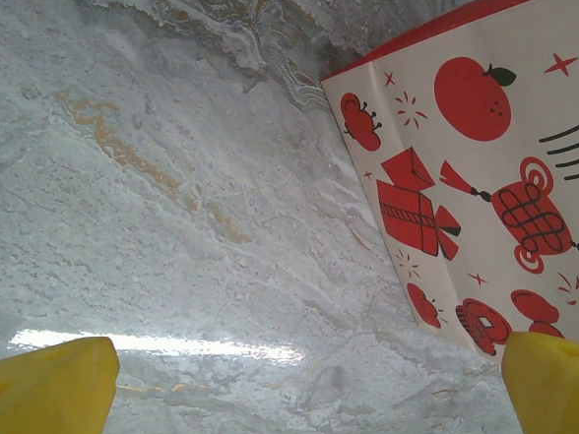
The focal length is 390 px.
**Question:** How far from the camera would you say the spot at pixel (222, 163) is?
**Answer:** 8.9 inches

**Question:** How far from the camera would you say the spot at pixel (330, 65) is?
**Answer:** 9.9 inches

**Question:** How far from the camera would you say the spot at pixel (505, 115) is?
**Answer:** 5.8 inches

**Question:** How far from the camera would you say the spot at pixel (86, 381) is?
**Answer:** 3.3 inches

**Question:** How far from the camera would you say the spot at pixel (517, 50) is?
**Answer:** 5.1 inches

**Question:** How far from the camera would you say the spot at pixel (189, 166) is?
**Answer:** 8.6 inches

